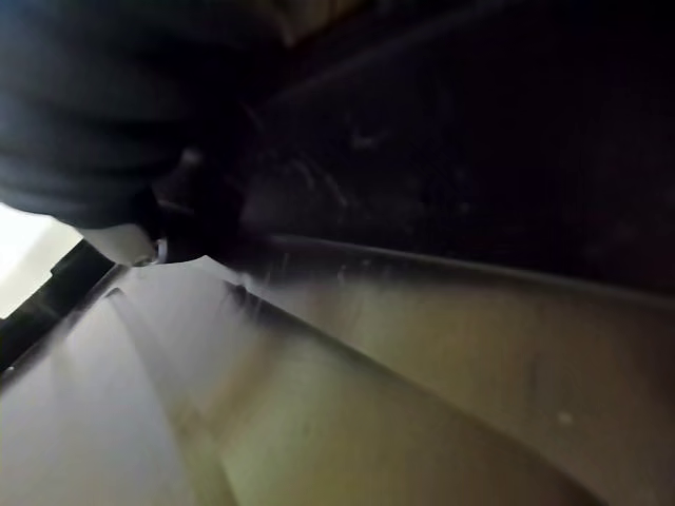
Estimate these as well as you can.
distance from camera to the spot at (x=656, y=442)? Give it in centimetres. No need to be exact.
roughly 3 cm
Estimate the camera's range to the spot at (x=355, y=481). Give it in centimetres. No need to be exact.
roughly 5 cm
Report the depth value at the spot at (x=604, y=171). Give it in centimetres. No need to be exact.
roughly 4 cm
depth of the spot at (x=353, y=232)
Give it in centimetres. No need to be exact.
roughly 7 cm
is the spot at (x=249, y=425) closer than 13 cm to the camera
yes
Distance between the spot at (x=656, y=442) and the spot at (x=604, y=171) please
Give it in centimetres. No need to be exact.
roughly 3 cm
